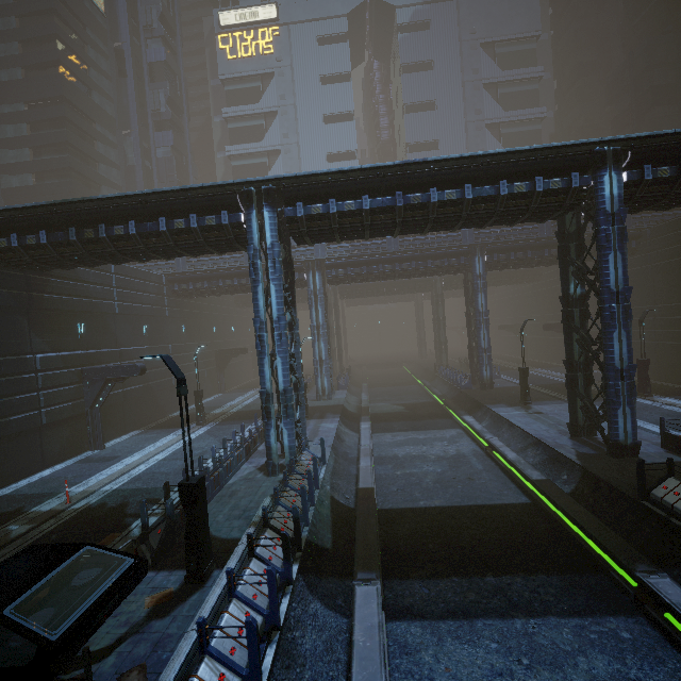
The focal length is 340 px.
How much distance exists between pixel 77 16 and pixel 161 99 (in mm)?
11034

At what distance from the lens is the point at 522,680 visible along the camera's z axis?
21.5 ft

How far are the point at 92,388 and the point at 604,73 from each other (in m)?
73.7

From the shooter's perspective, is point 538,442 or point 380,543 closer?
point 380,543

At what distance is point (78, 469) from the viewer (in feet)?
56.2

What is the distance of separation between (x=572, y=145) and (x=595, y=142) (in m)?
0.77

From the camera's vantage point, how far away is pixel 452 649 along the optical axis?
23.9 ft

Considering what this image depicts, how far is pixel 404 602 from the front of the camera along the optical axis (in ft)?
28.2

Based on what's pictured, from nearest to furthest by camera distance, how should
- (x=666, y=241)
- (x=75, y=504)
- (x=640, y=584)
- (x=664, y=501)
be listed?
(x=640, y=584), (x=664, y=501), (x=75, y=504), (x=666, y=241)

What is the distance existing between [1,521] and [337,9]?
7145 cm

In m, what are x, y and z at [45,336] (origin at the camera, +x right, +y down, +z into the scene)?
(-15.74, -0.20, 18.16)

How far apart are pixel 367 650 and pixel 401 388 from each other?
1265 inches

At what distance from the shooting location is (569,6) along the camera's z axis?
5188 centimetres

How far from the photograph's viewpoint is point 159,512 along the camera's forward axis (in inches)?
475

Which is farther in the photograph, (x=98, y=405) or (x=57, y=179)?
(x=57, y=179)

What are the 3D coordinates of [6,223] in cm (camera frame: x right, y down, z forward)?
(-1423, -497, 1452)

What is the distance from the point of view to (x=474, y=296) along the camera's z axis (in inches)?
1110

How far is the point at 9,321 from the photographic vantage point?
16.4 m

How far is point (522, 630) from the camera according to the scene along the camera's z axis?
7.59 meters

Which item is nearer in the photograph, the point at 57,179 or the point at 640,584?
the point at 640,584

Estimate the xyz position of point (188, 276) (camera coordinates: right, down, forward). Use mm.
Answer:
(-13123, -5571, 29469)

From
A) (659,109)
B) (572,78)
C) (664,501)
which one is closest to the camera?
(664,501)

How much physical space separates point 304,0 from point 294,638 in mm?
74911
